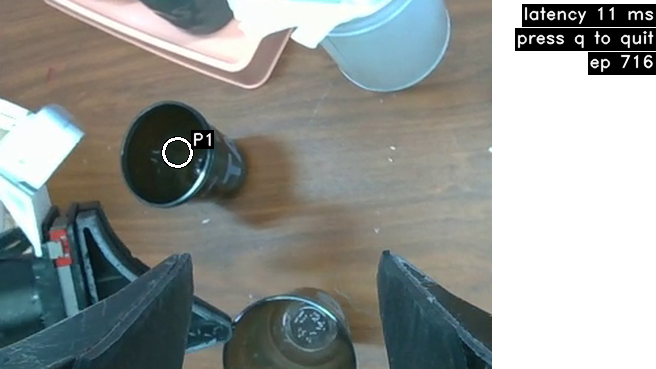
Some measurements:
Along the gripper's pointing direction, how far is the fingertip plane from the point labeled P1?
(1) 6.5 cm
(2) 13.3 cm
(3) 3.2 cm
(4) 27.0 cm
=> (4) 27.0 cm
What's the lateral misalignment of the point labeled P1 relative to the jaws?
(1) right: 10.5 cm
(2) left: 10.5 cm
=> (2) left: 10.5 cm
